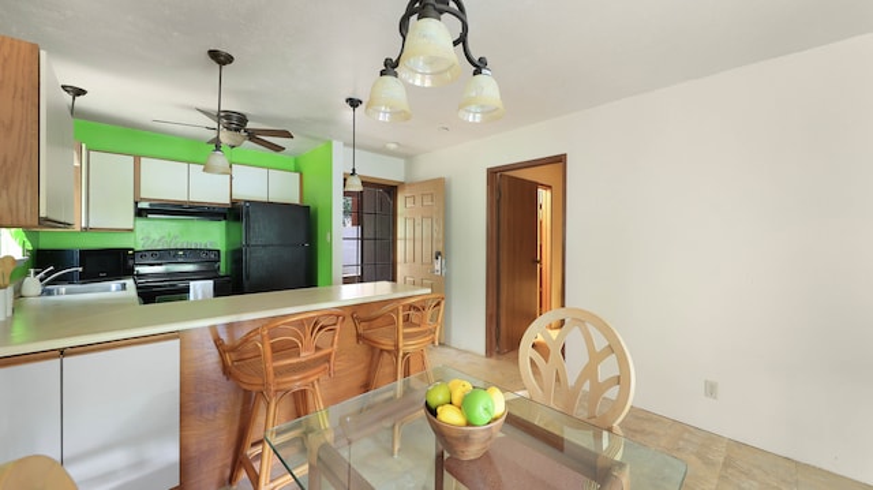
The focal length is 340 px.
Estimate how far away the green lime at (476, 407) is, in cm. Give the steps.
Edge pixels: (478, 388), (478, 426)
Actual size ≈ 10.8 cm
Apparent size = 426 - 388 = 38 px
Distance = focal length * actual size / apparent size = 340 * 10.8 / 38 = 96.6 cm
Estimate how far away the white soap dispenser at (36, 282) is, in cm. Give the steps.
Edge pixels: (21, 296), (53, 266)
Actual size ≈ 29.1 cm
Apparent size = sqrt((53 - 21)^2 + (296 - 266)^2) = 44 px
Distance = focal length * actual size / apparent size = 340 * 29.1 / 44 = 224.9 cm
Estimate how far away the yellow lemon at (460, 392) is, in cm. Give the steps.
Edge pixels: (467, 381), (451, 403)
Actual size ≈ 8.5 cm
Apparent size = sqrt((467 - 451)^2 + (403 - 381)^2) = 27 px
Distance = focal length * actual size / apparent size = 340 * 8.5 / 27 = 107.0 cm
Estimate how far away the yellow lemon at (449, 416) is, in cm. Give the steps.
Edge pixels: (436, 412), (466, 419)
Actual size ≈ 9.0 cm
Apparent size = sqrt((466 - 436)^2 + (419 - 412)^2) = 31 px
Distance = focal length * actual size / apparent size = 340 * 9.0 / 31 = 98.7 cm
